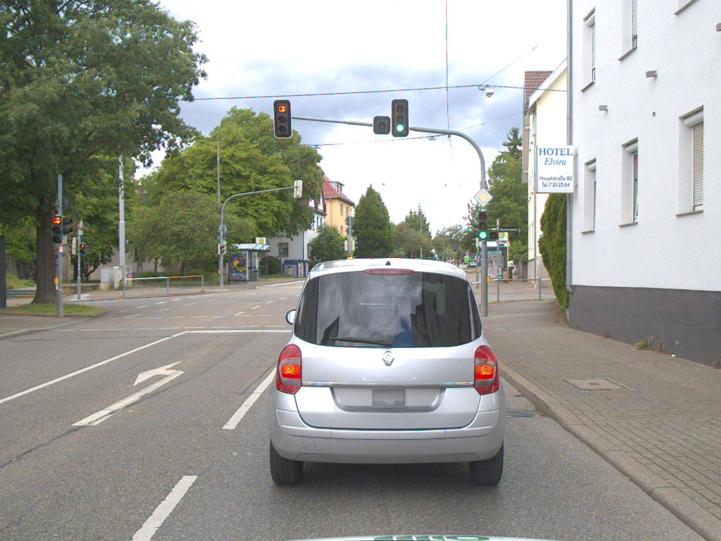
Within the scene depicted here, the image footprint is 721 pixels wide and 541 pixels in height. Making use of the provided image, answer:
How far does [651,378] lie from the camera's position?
355 inches

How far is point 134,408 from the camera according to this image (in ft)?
26.2

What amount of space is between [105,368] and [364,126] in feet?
39.8

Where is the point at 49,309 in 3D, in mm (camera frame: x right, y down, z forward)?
(-10312, 1247, 24666)

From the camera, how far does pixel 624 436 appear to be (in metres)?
6.33

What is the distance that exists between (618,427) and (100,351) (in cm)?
1013

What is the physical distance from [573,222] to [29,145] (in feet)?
58.0

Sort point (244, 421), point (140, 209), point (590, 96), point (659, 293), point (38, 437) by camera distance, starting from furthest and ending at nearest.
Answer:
1. point (140, 209)
2. point (590, 96)
3. point (659, 293)
4. point (244, 421)
5. point (38, 437)

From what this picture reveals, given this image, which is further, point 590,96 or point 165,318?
point 165,318

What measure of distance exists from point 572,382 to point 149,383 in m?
5.49

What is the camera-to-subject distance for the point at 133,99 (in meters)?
25.5

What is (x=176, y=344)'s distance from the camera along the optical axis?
14797 millimetres

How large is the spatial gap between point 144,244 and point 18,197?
23367 millimetres

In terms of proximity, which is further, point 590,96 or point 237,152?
point 237,152

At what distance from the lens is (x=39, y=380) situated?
34.4 feet

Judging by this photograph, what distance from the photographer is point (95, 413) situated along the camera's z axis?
7902mm

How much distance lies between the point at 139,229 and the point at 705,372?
4649 centimetres

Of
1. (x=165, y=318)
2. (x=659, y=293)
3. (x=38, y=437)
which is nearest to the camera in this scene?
(x=38, y=437)

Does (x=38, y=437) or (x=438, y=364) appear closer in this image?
(x=438, y=364)

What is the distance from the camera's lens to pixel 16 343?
53.5 feet

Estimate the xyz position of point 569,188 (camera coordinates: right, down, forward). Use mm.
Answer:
(4617, -1725, 15892)

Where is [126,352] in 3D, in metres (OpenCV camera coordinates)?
(-4.31, 1.45, 13.67)

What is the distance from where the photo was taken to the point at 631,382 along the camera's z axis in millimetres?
8750
